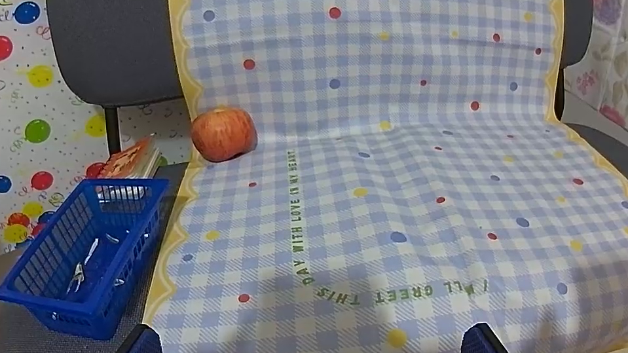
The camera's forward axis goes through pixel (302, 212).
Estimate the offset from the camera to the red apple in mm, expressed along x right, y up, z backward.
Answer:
(-105, 107, -486)
